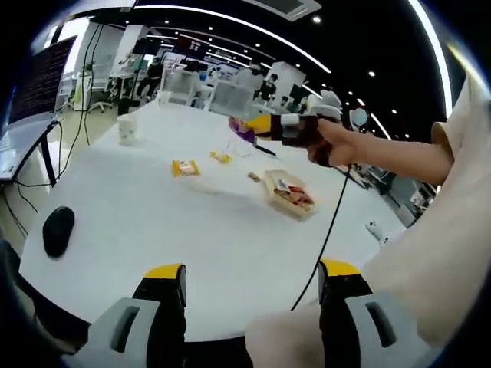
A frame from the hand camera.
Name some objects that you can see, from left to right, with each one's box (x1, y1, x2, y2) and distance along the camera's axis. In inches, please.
- white paper cup: [117, 114, 137, 146]; 14.0 in
- white paper cup: [157, 90, 172, 107]; 30.1 in
- white office chair: [161, 70, 200, 106]; 61.1 in
- yellow snack packet: [172, 160, 200, 177]; 15.5 in
- white office chair: [209, 80, 254, 119]; 64.7 in
- yellow snack packet: [210, 151, 232, 163]; 20.6 in
- open snack box: [264, 170, 315, 219]; 20.4 in
- black computer monitor: [289, 84, 308, 103]; 139.7 in
- white paper cup: [365, 221, 386, 241]; 23.3 in

